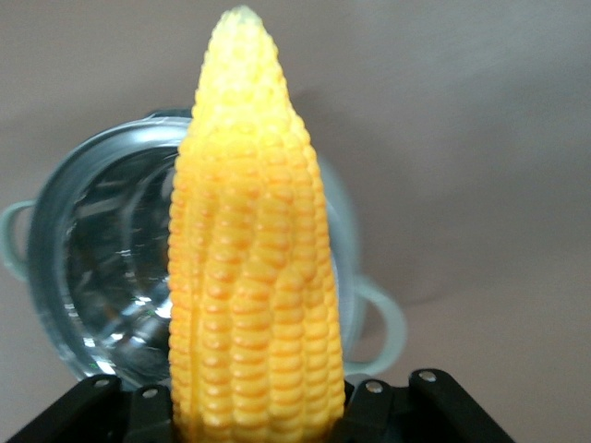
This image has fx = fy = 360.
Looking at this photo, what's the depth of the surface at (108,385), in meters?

0.111

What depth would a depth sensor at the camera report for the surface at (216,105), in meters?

0.097

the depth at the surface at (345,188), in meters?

0.346

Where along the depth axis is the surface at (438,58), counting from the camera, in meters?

0.306

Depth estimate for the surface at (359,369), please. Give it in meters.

0.127

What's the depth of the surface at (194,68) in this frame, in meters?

0.340

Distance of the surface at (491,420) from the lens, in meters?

0.096

